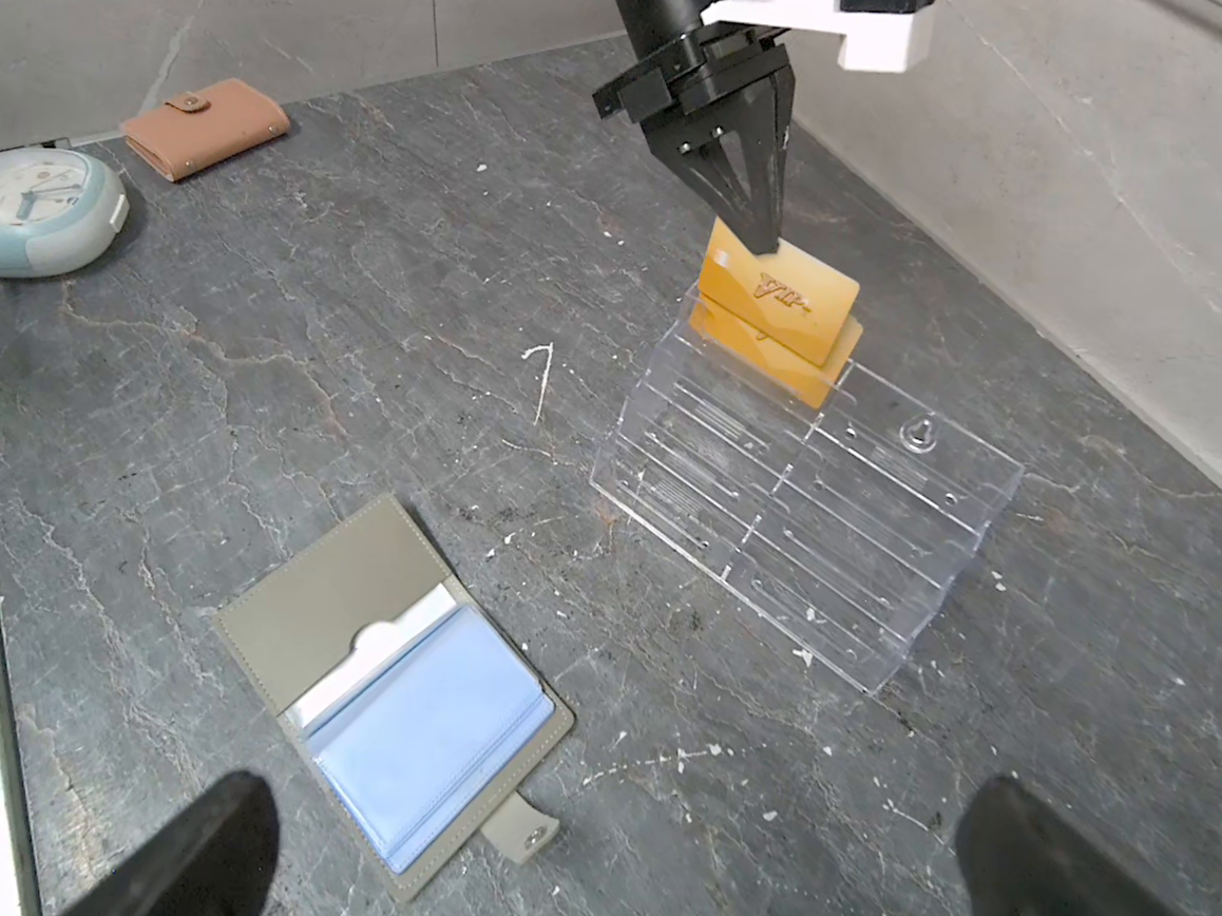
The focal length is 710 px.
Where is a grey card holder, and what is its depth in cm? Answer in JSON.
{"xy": [417, 710], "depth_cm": 34.6}
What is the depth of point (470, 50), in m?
0.791
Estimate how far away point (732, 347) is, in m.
0.420
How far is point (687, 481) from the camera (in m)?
0.454
